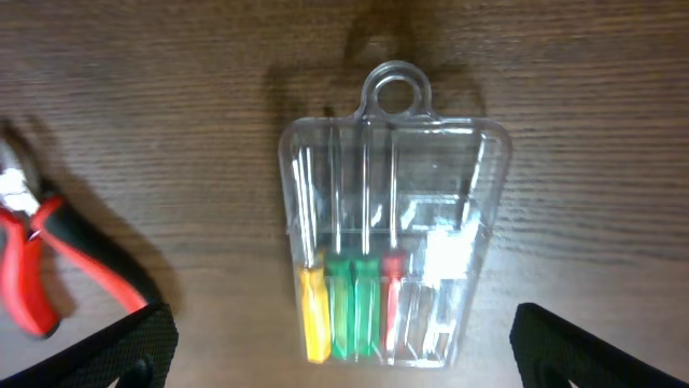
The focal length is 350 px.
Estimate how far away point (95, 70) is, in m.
0.115
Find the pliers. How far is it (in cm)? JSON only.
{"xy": [62, 227], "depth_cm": 13.9}
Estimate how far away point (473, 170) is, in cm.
13.0
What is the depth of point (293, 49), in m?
0.110
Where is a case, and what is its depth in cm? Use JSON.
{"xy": [393, 177], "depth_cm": 13.2}
